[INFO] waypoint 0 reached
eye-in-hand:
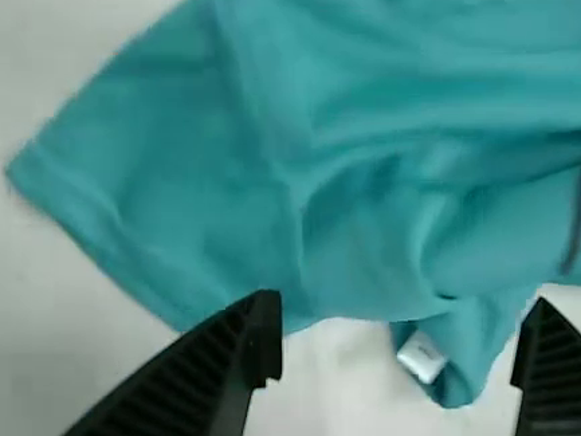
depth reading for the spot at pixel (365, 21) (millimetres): 208
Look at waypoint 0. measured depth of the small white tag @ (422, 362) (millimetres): 238
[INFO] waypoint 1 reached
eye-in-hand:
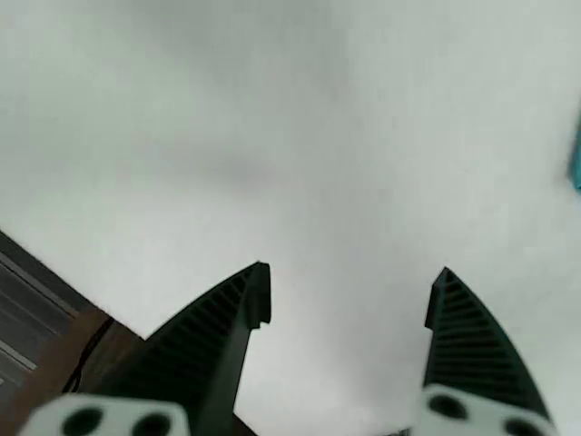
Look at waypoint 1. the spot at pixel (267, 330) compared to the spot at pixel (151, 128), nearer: spot at pixel (151, 128)
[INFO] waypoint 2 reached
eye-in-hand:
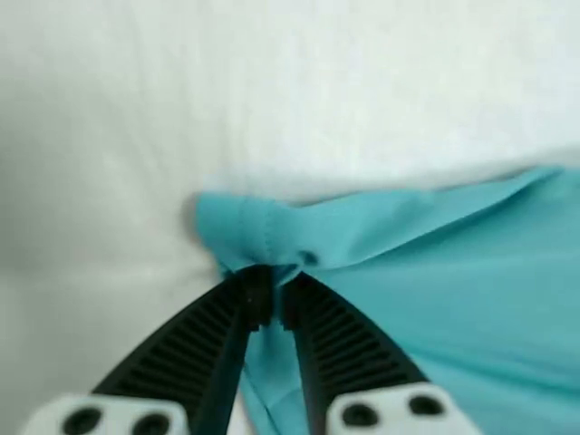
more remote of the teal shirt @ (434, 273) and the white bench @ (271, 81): teal shirt
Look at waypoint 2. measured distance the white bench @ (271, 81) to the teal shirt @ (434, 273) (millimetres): 82
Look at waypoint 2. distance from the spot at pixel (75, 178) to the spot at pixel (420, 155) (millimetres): 87
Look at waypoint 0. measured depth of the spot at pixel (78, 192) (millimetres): 234
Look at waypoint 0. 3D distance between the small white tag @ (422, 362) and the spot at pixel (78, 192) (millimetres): 149
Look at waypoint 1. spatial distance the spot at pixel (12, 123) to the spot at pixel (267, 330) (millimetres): 140
